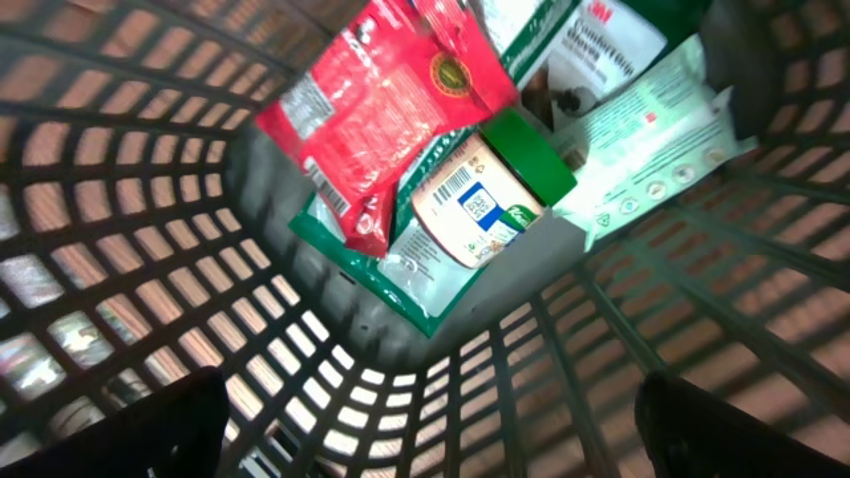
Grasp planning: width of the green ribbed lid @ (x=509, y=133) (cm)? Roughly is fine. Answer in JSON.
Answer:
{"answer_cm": 2}
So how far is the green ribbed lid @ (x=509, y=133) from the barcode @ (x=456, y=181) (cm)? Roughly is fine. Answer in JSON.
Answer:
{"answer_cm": 4}
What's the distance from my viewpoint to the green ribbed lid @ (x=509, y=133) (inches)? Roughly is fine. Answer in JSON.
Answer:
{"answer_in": 9}
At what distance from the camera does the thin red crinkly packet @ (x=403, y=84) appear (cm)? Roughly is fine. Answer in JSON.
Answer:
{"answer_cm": 26}
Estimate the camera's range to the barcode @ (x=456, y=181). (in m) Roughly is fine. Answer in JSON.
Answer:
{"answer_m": 0.25}
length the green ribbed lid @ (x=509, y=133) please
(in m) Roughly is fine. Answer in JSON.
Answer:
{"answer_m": 0.06}
